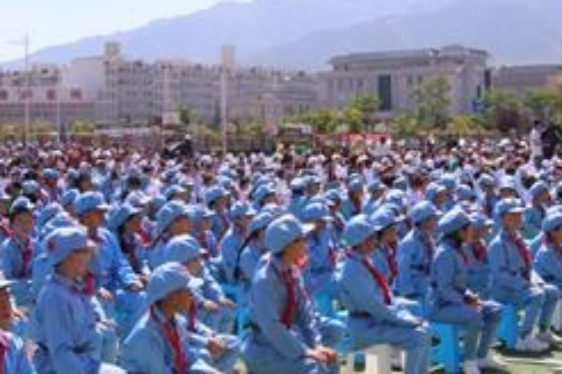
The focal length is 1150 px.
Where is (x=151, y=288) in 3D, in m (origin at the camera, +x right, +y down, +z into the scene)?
(-0.85, 0.67, 7.67)

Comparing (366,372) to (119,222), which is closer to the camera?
(366,372)

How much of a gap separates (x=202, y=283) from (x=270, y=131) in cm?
6302

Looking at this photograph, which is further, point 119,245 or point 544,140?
point 544,140

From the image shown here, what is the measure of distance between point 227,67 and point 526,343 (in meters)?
27.6

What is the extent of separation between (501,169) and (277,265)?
17.7 meters

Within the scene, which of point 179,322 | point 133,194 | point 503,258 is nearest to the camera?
point 179,322

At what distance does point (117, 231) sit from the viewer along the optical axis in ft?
41.4

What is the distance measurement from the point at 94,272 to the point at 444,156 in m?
23.9

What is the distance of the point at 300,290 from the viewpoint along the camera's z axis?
8817 millimetres

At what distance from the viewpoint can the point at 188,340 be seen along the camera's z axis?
7938 millimetres

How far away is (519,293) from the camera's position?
1186 centimetres

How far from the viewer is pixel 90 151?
41.2m

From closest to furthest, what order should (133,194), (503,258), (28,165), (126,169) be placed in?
(503,258), (133,194), (126,169), (28,165)

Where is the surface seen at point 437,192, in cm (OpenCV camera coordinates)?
(230, 9, 1671)

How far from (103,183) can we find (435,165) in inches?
391

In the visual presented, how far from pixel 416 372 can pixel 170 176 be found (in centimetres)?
1285

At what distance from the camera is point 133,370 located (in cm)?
768

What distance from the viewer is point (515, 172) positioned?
2434 cm

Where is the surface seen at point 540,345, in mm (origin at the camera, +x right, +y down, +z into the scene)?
(2723, 1670, 11902)

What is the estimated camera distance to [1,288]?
6471 mm

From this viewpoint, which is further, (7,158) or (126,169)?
(7,158)

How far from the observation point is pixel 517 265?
1208cm
